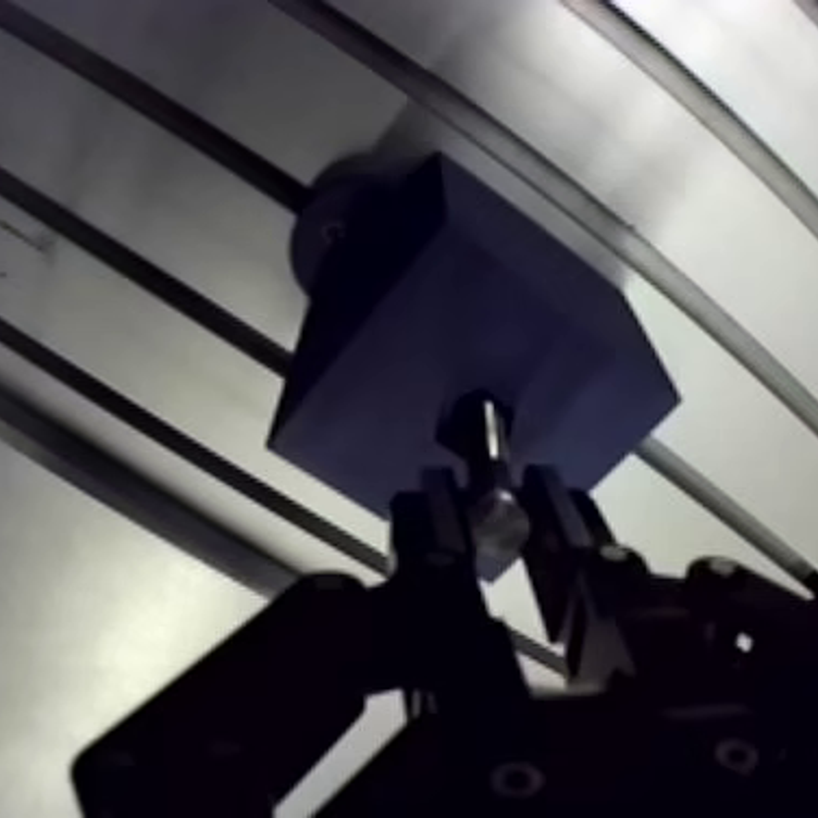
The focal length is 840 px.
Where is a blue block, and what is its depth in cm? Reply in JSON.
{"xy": [460, 307], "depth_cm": 18.6}
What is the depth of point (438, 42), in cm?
21.8
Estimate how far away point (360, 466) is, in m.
0.209
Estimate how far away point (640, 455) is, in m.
0.290
